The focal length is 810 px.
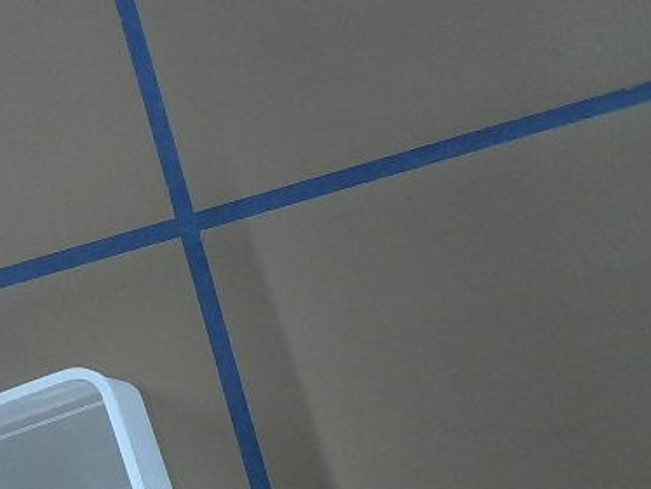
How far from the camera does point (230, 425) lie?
0.401m

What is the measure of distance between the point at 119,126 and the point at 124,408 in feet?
0.510

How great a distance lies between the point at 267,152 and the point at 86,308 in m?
0.122

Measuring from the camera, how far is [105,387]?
304mm

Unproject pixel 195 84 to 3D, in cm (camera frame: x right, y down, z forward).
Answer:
(-6.7, -8.2, 41.9)

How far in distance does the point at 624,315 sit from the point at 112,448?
26.6 centimetres

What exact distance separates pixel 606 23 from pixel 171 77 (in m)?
0.223

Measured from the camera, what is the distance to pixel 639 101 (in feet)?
1.415

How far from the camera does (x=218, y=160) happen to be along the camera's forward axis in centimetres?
41.6

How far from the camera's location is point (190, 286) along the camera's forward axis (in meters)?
0.408

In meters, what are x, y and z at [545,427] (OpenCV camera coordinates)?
(0.110, 0.092, 0.410)

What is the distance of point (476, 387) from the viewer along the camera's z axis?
1.346ft

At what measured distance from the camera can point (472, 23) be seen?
43.1cm

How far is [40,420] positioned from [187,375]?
78 millimetres

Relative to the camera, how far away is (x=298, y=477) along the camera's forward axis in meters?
0.400

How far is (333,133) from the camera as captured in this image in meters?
0.421

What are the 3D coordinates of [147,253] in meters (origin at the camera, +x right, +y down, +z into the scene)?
(-0.091, 0.004, 0.408)

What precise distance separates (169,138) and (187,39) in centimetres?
5.2
